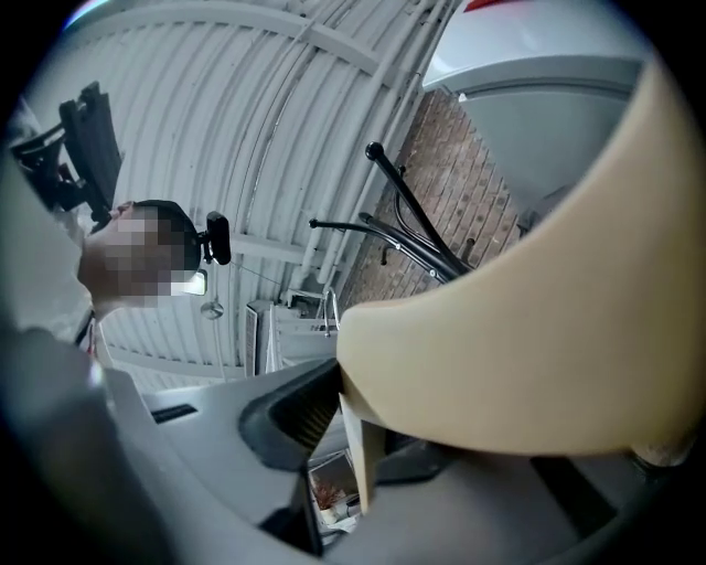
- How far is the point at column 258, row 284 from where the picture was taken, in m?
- 1.67 m
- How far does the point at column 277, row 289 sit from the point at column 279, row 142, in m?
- 1.47 m
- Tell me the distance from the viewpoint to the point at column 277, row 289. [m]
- 1.79 m
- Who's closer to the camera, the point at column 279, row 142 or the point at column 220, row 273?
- the point at column 279, row 142
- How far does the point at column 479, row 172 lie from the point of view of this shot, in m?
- 0.62 m
